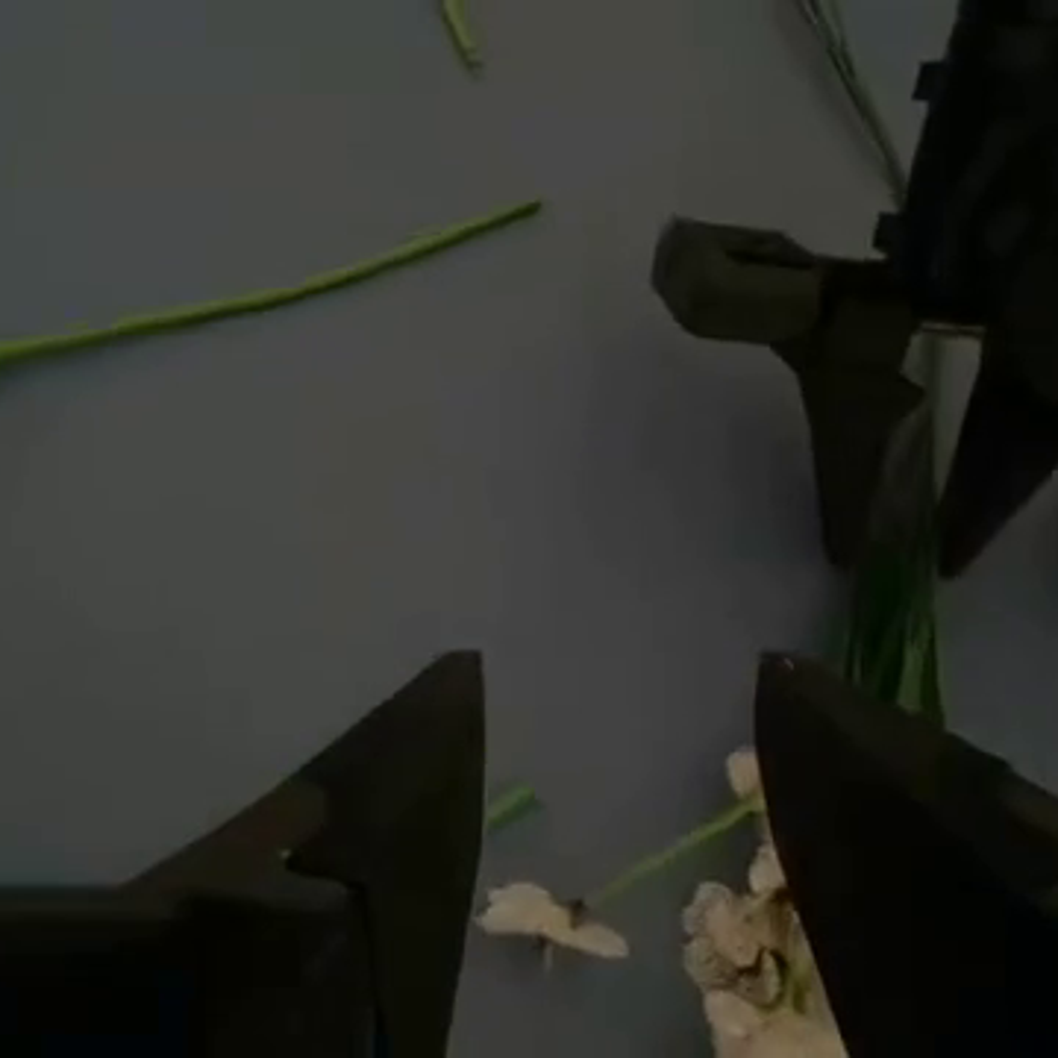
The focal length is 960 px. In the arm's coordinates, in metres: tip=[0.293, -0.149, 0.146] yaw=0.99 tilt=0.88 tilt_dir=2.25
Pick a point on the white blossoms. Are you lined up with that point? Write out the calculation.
White blossoms: at (742, 938)
Spot straight below the gripper: (381, 873)
Error right in the picture ≈ 0.090 m
Error up in the picture ≈ -0.013 m
Picture right, in the arm's axes = (cos(yaw), sin(yaw)) = (cos(0.99), sin(0.99)) = (0.549, 0.836)
Picture up, in the arm's axes = (-sin(yaw), cos(yaw)) = (-0.836, 0.549)
Move = error right × picture right + error up × picture up = 0.090 × (0.549, 0.836) + (-0.013) × (-0.836, 0.549) = (0.060, 0.068) m
Goal = tip + move = (0.293, -0.149) + (0.060, 0.068) = (0.353, -0.081) m
Length of the move = √(0.060² + 0.068²) = 0.091 m
Lined up (within 0.02 m)? 0.091 ≥ 0.02, so no
